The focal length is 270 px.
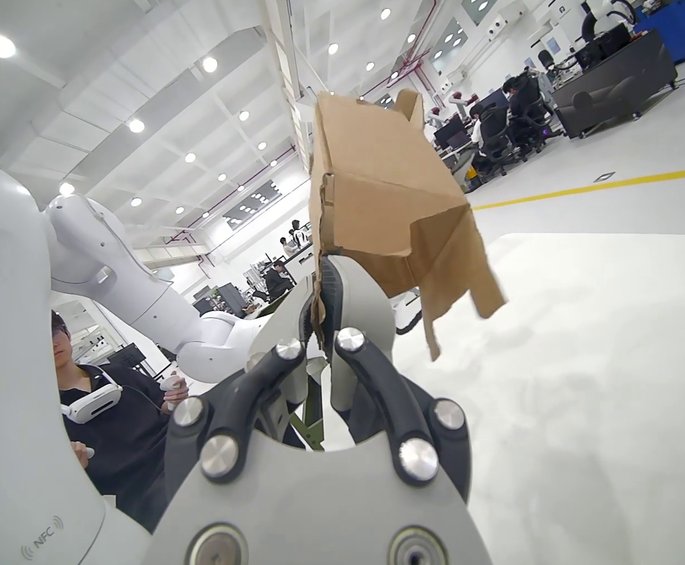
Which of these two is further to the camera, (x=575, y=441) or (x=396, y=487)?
(x=575, y=441)

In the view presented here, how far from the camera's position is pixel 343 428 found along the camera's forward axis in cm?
46.5

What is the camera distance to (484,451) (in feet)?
0.94

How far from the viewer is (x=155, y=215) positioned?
18.345 ft

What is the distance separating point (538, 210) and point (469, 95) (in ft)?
14.43

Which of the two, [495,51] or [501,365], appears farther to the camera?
[495,51]

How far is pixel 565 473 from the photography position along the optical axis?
224 mm

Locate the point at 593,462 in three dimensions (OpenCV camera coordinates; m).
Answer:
(0.212, 0.152, 0.217)

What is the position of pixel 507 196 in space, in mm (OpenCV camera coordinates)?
(1878, -984, 3068)

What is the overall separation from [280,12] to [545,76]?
3.90m

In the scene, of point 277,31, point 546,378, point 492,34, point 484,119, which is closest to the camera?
point 546,378

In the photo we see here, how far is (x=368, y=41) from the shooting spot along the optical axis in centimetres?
490.9

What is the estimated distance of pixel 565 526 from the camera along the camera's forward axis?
19.4 centimetres

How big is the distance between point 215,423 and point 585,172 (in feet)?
10.75

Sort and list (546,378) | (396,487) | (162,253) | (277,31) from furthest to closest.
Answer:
(162,253), (277,31), (546,378), (396,487)

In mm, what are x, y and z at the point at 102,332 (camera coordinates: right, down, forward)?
(-3915, 832, 3975)

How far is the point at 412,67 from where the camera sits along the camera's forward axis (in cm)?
599.4

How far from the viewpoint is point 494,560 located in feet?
0.67

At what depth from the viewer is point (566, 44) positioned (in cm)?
310.4

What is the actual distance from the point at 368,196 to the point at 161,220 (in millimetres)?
7213

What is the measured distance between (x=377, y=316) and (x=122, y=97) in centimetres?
443.4

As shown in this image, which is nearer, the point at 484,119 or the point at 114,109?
the point at 114,109

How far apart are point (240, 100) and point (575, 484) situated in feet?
18.64
